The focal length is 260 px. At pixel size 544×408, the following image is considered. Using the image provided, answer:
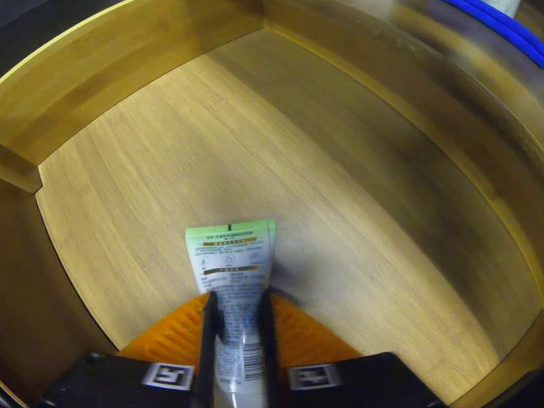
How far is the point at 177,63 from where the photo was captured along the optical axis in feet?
0.620

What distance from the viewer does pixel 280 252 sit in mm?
155

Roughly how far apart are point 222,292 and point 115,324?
0.271ft

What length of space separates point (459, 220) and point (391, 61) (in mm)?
145

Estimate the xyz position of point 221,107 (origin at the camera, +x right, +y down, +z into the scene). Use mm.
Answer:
(-37, -83, 183)

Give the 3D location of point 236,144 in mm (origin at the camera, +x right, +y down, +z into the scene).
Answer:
(-24, -47, 174)

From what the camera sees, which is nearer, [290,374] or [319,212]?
[290,374]

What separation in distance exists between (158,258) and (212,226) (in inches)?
1.68

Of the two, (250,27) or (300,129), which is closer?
(300,129)

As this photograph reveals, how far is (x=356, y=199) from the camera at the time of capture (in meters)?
0.168

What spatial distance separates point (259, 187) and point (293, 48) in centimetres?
16.1

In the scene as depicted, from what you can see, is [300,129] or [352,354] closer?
[352,354]

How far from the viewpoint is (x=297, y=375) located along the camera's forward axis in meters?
0.066

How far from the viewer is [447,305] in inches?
5.79

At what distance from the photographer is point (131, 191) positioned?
16.0cm

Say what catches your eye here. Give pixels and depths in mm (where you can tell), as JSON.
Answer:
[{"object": "white squeeze tube", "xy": [230, 271], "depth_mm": 140}, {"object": "countertop", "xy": [368, 5]}, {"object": "open wooden drawer", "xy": [110, 53], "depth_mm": 136}]

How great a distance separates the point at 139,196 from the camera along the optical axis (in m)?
0.159

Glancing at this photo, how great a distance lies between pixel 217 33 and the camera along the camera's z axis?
0.187m
